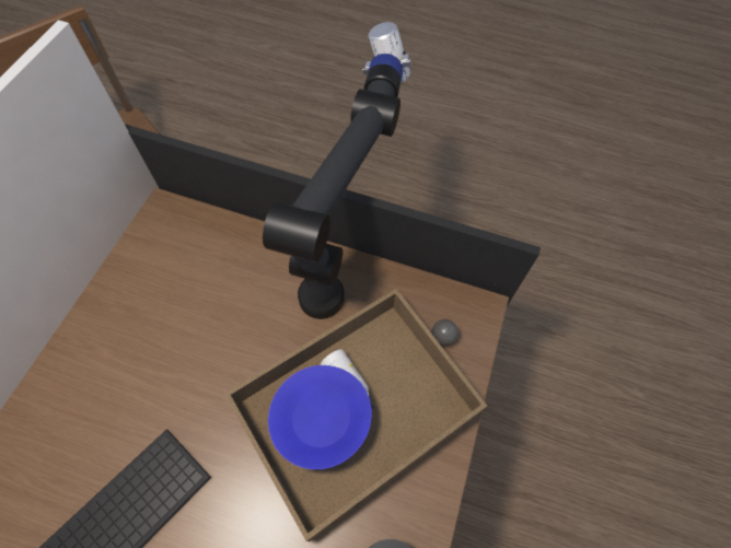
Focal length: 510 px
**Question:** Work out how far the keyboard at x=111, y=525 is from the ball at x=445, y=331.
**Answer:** About 71.1 cm, straight-line.

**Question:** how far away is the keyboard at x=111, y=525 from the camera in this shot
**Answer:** Roughly 92.4 cm from the viewpoint.

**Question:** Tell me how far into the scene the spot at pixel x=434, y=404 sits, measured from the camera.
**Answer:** Its depth is about 104.1 cm.

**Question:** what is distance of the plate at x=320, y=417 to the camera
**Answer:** The depth is 98.1 cm.

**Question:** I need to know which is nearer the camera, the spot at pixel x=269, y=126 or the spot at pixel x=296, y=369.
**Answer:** the spot at pixel x=296, y=369

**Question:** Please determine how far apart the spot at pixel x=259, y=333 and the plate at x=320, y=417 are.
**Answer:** About 24.2 cm, straight-line.

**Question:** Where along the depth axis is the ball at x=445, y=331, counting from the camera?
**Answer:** 105.9 cm from the camera.

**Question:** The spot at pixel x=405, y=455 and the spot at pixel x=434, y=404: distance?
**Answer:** I get 11.8 cm.

